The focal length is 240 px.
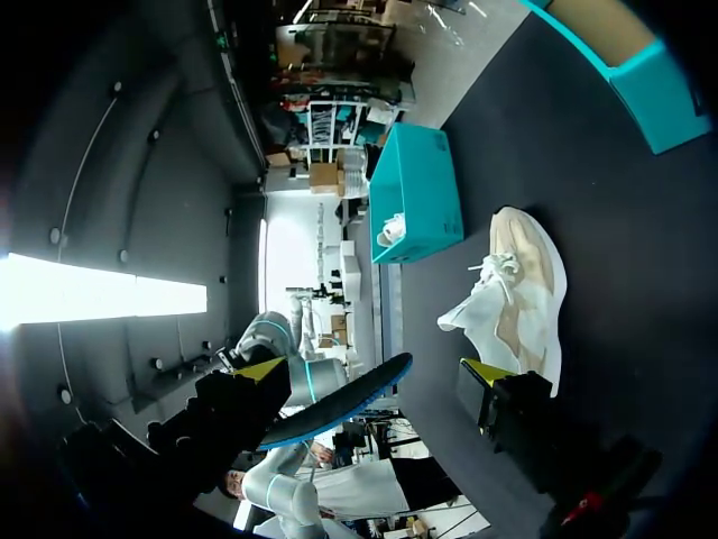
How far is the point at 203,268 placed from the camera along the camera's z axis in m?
3.47

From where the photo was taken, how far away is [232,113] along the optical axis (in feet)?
8.61

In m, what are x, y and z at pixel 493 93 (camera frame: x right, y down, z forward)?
(0.227, -0.350, 0.307)

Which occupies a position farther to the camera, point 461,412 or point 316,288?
point 316,288

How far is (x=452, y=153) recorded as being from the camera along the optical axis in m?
0.50

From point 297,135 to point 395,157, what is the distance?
3.49 metres

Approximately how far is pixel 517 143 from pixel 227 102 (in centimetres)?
400.3

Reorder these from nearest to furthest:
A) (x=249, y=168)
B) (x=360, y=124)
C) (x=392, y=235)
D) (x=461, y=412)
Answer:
(x=461, y=412) → (x=392, y=235) → (x=360, y=124) → (x=249, y=168)

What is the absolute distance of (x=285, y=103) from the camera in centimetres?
240.5

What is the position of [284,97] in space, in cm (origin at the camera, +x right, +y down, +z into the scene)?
(-120.4, -239.1, 229.8)

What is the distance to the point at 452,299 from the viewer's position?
549mm

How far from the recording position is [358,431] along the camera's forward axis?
2109mm

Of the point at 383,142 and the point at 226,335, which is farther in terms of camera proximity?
the point at 226,335

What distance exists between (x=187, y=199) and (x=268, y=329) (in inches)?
153.83

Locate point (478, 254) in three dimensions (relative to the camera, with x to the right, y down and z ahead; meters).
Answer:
(0.207, -0.044, 0.438)

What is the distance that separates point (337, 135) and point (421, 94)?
1736 mm

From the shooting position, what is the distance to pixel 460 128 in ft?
1.46

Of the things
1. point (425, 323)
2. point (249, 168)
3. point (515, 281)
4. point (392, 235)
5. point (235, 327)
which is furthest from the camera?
point (235, 327)

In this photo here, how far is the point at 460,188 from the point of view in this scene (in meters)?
0.48

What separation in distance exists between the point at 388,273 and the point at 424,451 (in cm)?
255.2

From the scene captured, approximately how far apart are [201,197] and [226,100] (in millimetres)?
1750

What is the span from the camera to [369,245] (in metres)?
1.67

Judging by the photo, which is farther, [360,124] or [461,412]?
[360,124]
